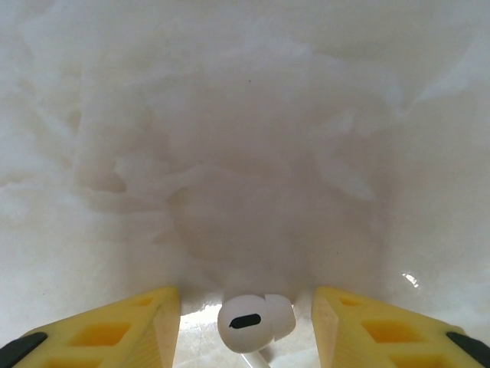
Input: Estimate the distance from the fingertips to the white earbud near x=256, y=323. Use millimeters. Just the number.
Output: 12
